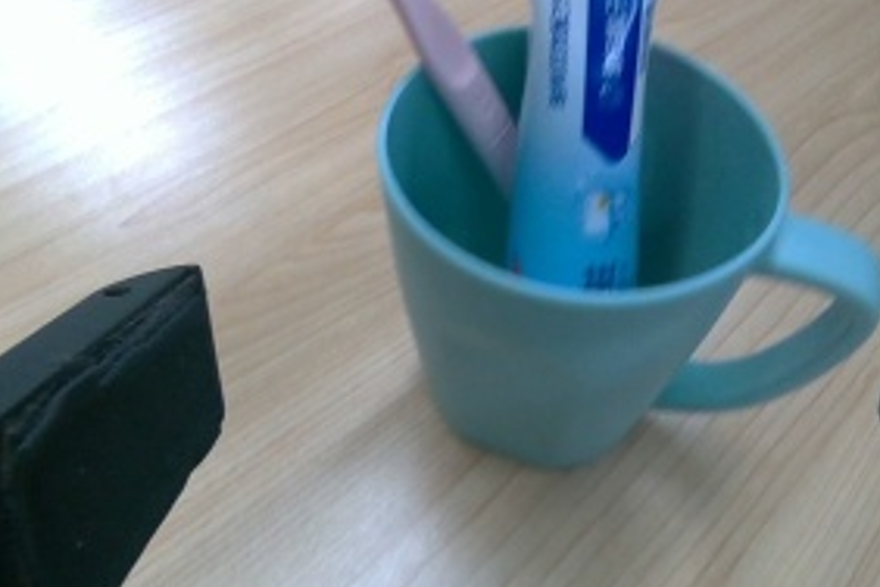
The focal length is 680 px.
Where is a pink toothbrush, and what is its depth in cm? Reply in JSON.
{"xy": [457, 70], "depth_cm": 15.4}
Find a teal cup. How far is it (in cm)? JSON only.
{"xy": [550, 360], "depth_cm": 14.1}
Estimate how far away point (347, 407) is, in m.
0.214
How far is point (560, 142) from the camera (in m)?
0.142
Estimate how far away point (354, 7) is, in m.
0.341
